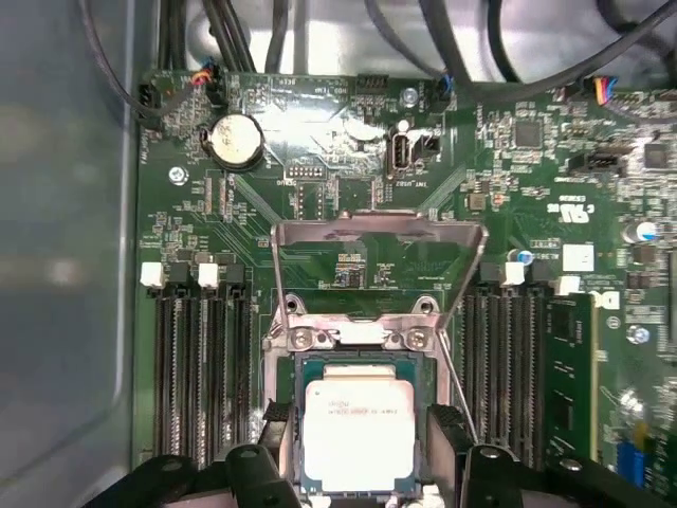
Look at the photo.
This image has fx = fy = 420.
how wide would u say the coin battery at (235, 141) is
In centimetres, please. roughly 2.3 cm
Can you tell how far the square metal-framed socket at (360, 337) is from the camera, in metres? Maybe 0.169 m.
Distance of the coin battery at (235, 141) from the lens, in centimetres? 16.8 cm.
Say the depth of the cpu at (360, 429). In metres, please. That's 0.166 m.
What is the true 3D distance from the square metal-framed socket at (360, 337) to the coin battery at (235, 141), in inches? Best guess: 3.7 in.
